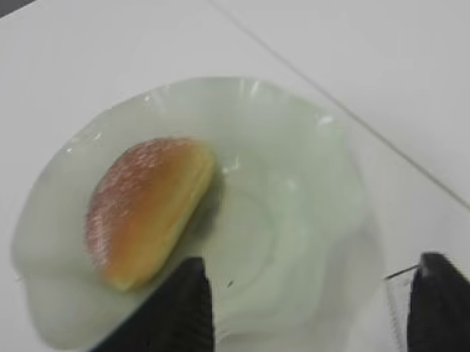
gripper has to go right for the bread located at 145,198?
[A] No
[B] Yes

A

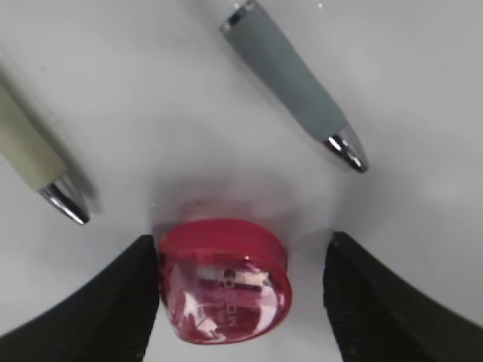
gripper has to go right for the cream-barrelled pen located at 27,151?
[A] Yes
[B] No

B

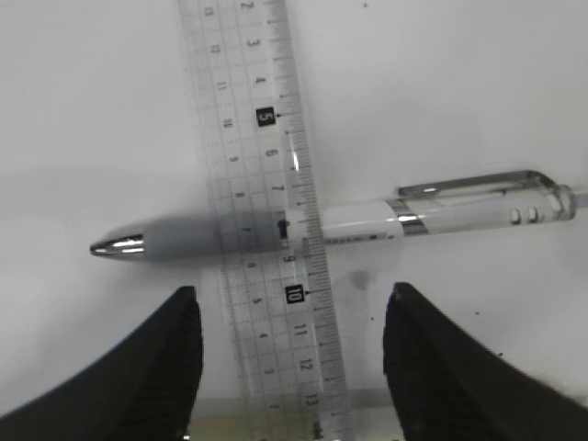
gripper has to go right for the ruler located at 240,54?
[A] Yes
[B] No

B

